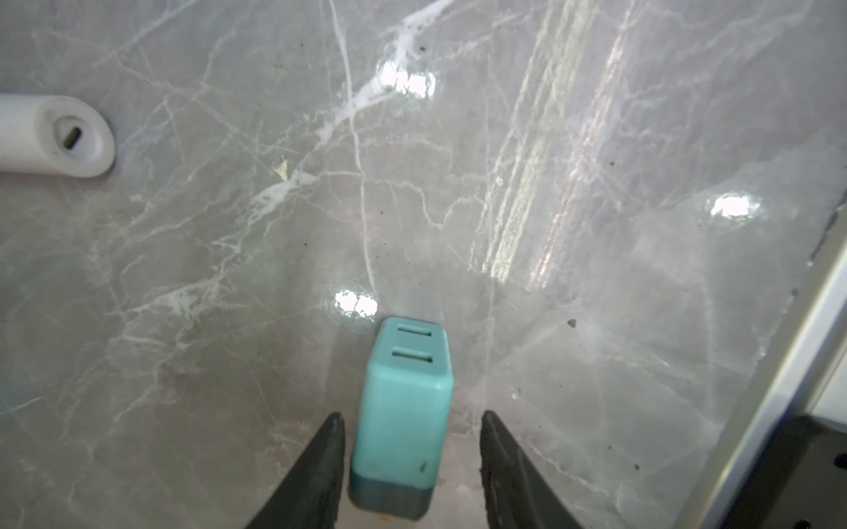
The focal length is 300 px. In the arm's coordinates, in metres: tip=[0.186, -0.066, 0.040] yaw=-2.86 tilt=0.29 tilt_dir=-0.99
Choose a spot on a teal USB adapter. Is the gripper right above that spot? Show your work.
Teal USB adapter: pixel (402, 402)
Where the gripper would land: (414, 427)
Gap right in the image: about -0.003 m
Gap up in the image: about 0.013 m
Image right, in the arm's axes = (cos(yaw), sin(yaw)) = (cos(-2.86), sin(-2.86)) = (-0.961, -0.278)
Image up, in the arm's axes = (-sin(yaw), cos(yaw)) = (0.278, -0.961)
Move = gap right * image right + gap up * image up = -0.003 * (-0.961, -0.278) + 0.013 * (0.278, -0.961) = (0.006, -0.012) m
Goal = tip + move = (0.186, -0.066) + (0.006, -0.012) = (0.192, -0.078) m
Distance to move = sqrt(0.006^2 + (-0.012)^2) = 0.013 m
Lined up (within 0.02 m)? 0.013 < 0.02, so yes
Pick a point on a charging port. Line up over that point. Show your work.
Charging port: pixel (73, 139)
Where the gripper would land: (414, 427)
Gap right in the image: about -0.119 m
Gap up in the image: about 0.086 m
Image right, in the arm's axes = (cos(yaw), sin(yaw)) = (cos(-2.86), sin(-2.86)) = (-0.961, -0.278)
Image up, in the arm's axes = (-sin(yaw), cos(yaw)) = (0.278, -0.961)
Move = gap right * image right + gap up * image up = -0.119 * (-0.961, -0.278) + 0.086 * (0.278, -0.961) = (0.138, -0.050) m
Goal = tip + move = (0.186, -0.066) + (0.138, -0.050) = (0.324, -0.116) m
Distance to move = sqrt(0.138^2 + (-0.050)^2) = 0.147 m
Lined up already (within 0.02 m)? 0.147 >= 0.02, so no
